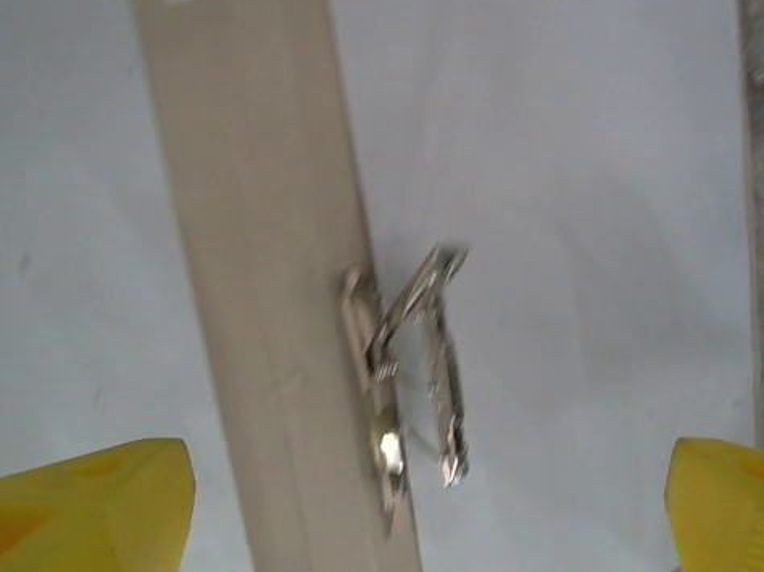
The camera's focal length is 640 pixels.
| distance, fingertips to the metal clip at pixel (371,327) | 12 centimetres. |
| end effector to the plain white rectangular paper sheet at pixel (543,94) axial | 18 centimetres. |
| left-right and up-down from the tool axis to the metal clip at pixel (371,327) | Left 2 centimetres / down 5 centimetres. |
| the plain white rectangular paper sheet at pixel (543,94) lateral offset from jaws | Right 4 centimetres. |
